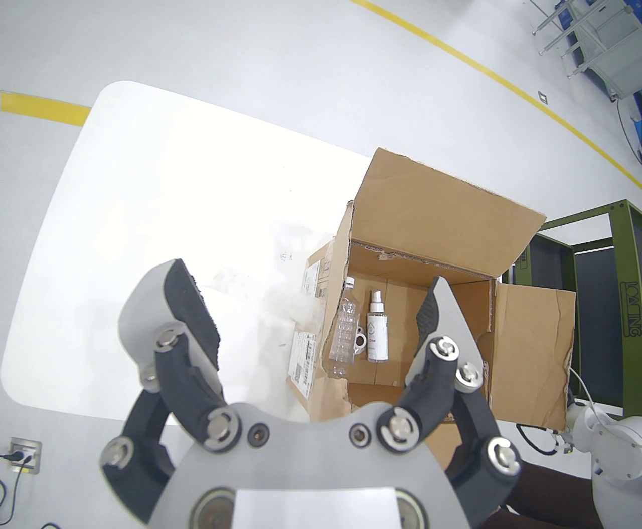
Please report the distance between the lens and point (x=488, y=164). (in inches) 63
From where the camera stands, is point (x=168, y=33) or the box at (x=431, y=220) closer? box at (x=431, y=220)
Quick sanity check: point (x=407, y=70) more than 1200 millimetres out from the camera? Yes.
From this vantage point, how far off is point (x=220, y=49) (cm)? 115
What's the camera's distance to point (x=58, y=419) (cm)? 33
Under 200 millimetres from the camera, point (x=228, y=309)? No.
